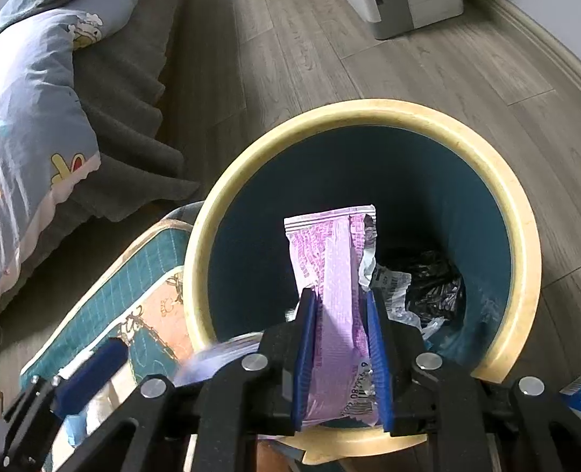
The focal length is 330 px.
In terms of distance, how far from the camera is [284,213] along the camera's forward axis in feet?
1.057

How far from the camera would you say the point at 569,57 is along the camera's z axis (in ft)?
1.148

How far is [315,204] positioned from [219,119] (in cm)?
53.0

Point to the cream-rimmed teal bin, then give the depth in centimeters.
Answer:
(507,191), 17.4 centimeters

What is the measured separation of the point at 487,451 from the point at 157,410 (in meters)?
0.069

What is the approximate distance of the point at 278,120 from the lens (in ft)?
2.177

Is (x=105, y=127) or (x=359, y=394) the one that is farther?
(x=105, y=127)

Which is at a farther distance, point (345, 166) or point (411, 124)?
point (345, 166)

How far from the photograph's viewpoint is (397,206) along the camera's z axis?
0.345 metres

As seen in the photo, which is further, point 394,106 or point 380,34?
point 380,34

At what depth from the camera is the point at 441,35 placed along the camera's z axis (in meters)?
0.568

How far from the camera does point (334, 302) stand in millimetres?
123

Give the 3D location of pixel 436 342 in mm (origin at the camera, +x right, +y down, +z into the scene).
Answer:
(179, 136, 372)

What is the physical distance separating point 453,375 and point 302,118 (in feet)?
0.794

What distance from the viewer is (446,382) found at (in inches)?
2.54

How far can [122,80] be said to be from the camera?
1.883ft

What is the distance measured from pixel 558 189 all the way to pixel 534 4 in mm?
362

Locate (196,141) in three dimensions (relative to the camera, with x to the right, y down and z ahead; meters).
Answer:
(-0.235, -0.224, 0.761)
